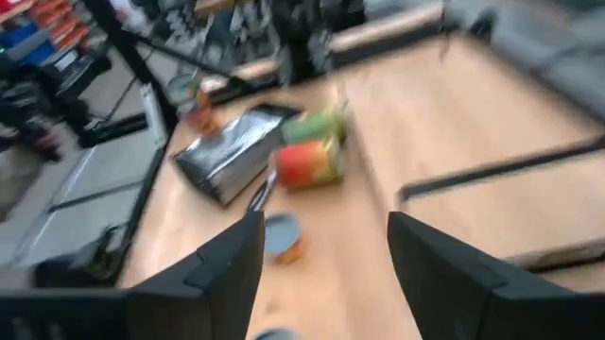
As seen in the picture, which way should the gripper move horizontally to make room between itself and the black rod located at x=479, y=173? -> left
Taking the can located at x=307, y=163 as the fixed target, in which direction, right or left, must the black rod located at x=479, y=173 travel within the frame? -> left
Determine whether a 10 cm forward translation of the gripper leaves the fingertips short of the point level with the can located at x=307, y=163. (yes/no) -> Yes
